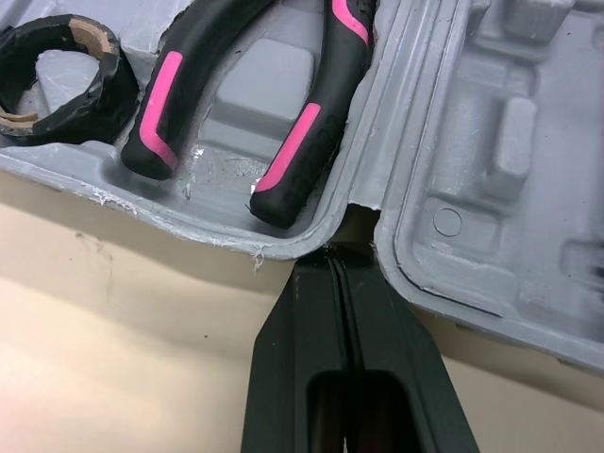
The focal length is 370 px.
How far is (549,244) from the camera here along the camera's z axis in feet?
0.310

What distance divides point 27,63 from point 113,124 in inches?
1.26

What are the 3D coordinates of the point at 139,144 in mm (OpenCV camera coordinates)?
(-38, -20, 88)

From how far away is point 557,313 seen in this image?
0.291 feet

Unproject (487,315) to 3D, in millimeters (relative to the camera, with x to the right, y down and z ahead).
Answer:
(40, 18, 77)

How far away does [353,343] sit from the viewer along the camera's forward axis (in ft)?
0.201

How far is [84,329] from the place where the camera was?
107 millimetres

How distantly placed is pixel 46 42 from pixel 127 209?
0.212 ft

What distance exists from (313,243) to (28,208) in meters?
0.098

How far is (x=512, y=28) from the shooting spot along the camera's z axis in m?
0.108

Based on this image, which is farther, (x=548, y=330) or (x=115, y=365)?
(x=115, y=365)

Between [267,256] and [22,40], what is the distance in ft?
0.320

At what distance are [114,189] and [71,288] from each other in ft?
0.146

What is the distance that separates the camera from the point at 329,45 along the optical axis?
0.312ft

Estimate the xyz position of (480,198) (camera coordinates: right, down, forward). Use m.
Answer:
(0.048, -0.008, 0.096)

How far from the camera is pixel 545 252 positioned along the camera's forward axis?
0.094 metres

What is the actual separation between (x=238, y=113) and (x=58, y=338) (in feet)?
0.272

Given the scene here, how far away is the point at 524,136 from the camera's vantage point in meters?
0.095

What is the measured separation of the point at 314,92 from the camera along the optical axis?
0.298 feet
